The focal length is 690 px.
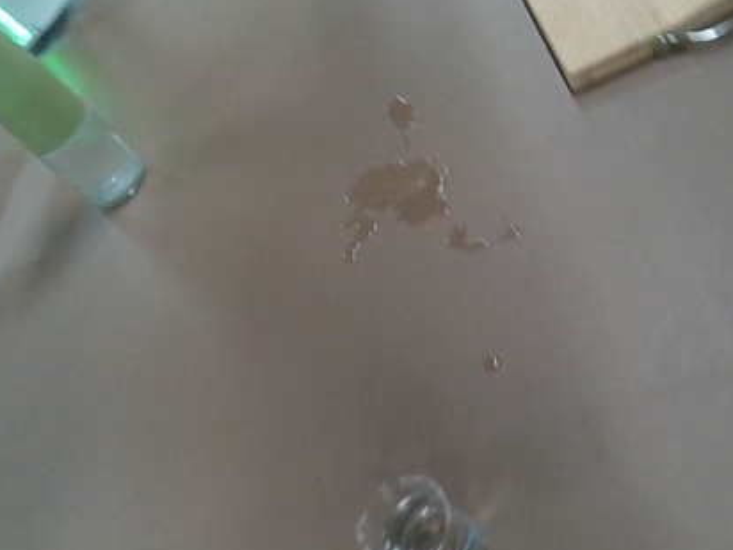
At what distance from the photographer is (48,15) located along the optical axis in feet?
3.738

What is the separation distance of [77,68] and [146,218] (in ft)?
1.409

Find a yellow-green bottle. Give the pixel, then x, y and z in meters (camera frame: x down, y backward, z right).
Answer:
(16, 86), at (-0.168, -0.642, -0.314)

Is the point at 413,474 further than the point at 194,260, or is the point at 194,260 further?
the point at 194,260

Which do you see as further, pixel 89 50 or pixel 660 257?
pixel 89 50

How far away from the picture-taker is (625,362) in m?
0.380

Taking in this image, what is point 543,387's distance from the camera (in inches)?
15.54

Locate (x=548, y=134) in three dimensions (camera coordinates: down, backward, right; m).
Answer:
(-0.102, -0.509, 0.133)

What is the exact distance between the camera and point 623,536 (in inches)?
12.88

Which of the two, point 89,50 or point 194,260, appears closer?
point 194,260

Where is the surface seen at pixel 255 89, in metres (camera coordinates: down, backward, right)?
(-0.192, -0.743, -0.116)

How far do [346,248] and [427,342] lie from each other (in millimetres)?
123

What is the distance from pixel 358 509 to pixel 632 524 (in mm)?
157

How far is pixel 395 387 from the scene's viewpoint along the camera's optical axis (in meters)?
0.443

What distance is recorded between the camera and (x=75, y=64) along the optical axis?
3.337ft

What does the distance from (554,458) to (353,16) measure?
529 mm

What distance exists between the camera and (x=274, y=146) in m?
0.666

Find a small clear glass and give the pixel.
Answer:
(418, 534)

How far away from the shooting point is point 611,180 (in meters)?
0.458
